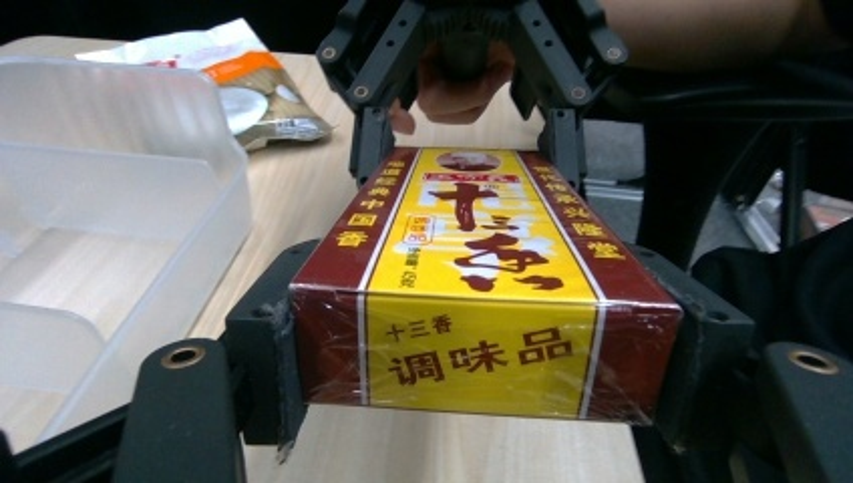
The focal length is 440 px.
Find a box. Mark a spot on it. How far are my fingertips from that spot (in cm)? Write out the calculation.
Where the fingertips would meet: at (463, 270), depth ≈ 11.4 cm
Box: at (477, 304), depth ≈ 6.9 cm
Ahead = object depth - fingertip depth = 6.9 - 11.4 = -4.5 cm
Right of the fingertips ≈ -0.2 cm
Down from the fingertips ≈ 0.2 cm
Straight-line distance = sqrt(ahead^2 + right^2 + down^2) = sqrt((-4.5)^2 + (-0.2)^2 + 0.2^2) = 4.5 cm
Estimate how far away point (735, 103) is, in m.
0.36
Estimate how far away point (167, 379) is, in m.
0.06
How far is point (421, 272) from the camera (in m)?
0.07
